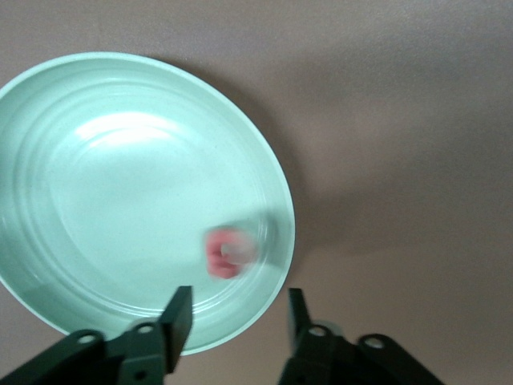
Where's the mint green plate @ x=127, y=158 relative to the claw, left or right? Left.
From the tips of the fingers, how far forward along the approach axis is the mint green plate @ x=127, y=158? ~4.1 centimetres.
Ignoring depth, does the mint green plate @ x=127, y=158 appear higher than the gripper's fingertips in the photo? Yes.
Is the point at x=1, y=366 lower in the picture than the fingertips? Yes.
